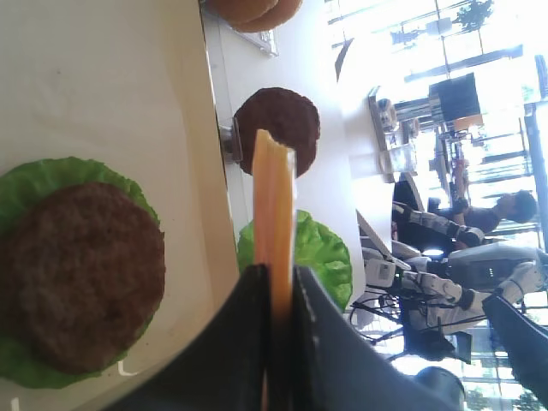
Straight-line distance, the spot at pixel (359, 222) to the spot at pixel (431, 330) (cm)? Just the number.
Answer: 172.3
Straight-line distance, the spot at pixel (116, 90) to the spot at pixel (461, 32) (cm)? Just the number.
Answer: 416.1
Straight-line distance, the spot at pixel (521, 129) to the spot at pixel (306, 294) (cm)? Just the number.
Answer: 431.6
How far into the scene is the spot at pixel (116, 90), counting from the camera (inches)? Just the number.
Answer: 11.6
